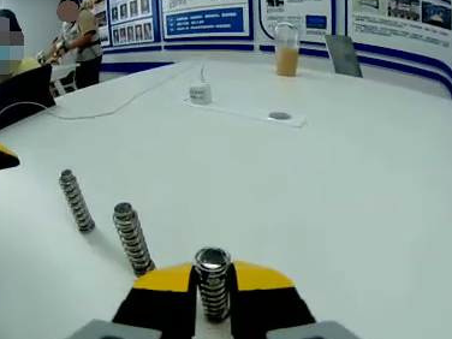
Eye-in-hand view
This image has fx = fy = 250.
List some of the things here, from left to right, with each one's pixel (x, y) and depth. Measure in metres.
white power adapter: [200, 94]; 0.492 m
plastic cup: [285, 34]; 0.725 m
white power strip: [296, 120]; 0.409 m
black laptop: [343, 55]; 1.008 m

